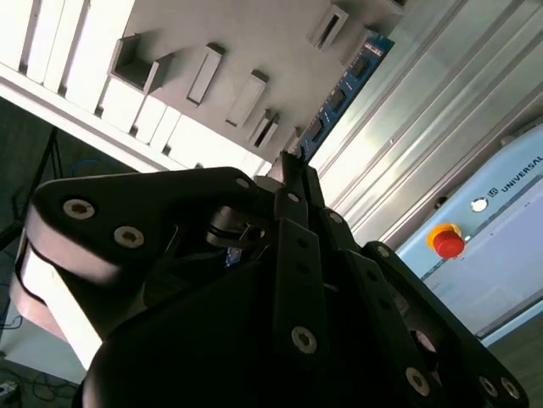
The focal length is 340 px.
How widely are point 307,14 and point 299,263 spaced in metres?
0.27

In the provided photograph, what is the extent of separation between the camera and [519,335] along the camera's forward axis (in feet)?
6.00

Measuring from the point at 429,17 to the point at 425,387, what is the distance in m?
0.32

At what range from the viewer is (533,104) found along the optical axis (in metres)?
0.33

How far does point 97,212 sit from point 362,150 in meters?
0.32

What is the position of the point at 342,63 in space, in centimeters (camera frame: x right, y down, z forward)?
(6.7, -12.8, 31.2)

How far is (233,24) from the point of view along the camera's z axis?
0.30 meters

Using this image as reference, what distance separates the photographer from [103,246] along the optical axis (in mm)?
69

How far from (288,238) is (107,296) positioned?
48 mm

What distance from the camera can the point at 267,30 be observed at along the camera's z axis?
30.1 centimetres

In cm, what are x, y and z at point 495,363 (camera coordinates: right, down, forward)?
(6.3, 4.5, 9.3)

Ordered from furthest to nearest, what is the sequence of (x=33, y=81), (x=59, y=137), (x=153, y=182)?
(x=59, y=137)
(x=33, y=81)
(x=153, y=182)

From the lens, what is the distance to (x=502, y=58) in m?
0.31

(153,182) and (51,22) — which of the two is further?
(51,22)

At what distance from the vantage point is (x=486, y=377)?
3.38 inches

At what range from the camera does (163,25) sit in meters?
0.30

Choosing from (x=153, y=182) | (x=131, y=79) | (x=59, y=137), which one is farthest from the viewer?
(x=59, y=137)

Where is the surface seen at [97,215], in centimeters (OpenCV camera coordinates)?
(-3.9, 0.3, 7.5)

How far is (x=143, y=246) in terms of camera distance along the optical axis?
74mm

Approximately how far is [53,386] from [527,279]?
8.539 ft

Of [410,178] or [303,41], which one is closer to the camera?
[303,41]

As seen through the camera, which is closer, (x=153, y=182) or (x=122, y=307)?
(x=122, y=307)

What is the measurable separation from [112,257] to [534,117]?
410 mm
